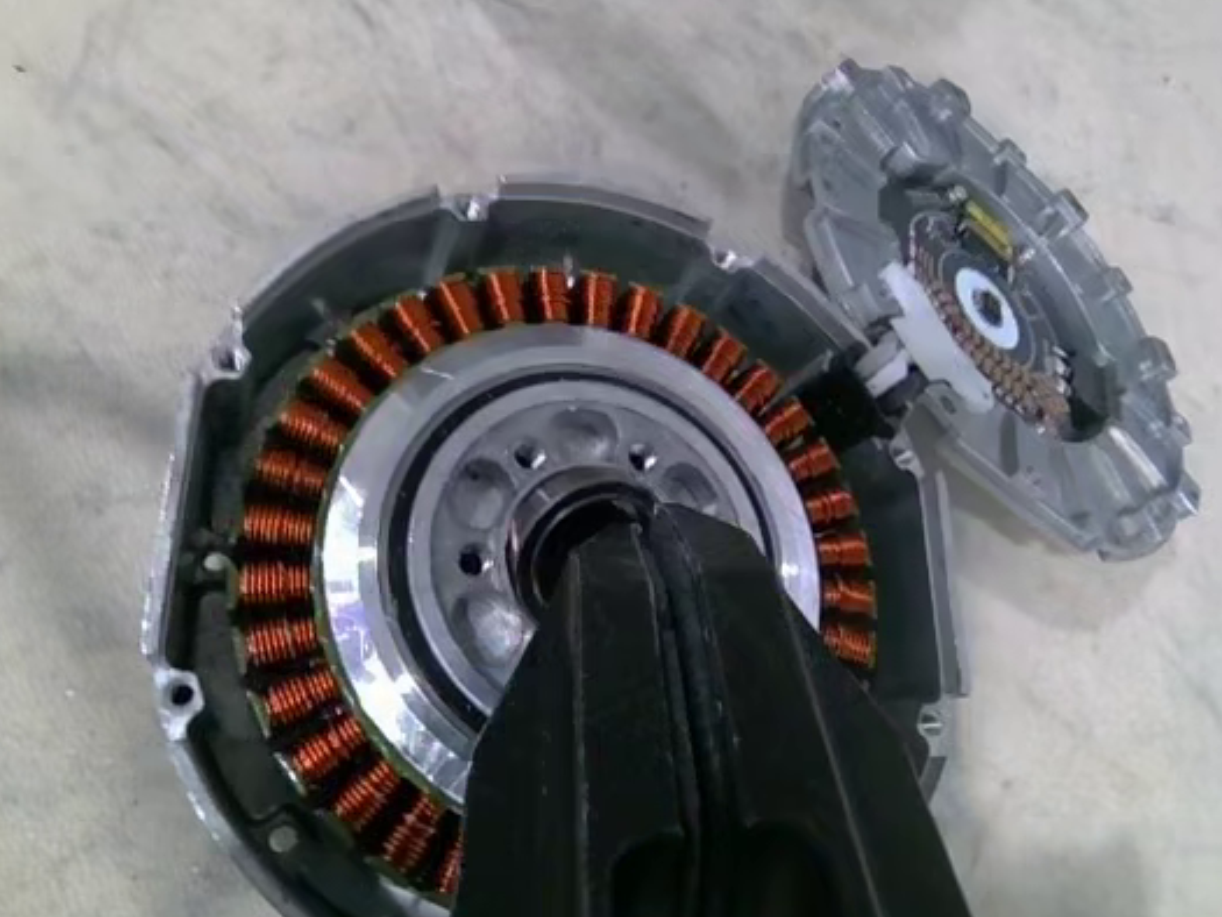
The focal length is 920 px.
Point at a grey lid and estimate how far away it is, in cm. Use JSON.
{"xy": [1002, 324], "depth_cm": 17.5}
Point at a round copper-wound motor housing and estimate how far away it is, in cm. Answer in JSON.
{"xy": [473, 364], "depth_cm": 11.5}
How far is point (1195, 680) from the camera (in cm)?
17.7
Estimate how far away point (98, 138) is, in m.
0.136
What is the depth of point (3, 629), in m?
0.110
